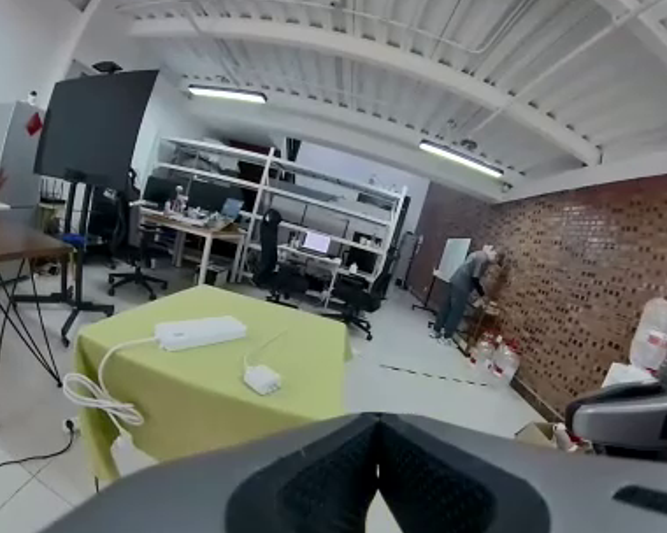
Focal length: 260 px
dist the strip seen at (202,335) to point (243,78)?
4.20 meters.
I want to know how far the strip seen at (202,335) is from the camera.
0.59 meters.
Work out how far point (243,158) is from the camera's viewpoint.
3.97 meters.
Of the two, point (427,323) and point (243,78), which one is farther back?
Point (427,323).
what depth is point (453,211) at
5.41 meters.
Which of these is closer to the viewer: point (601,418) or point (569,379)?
Point (601,418).
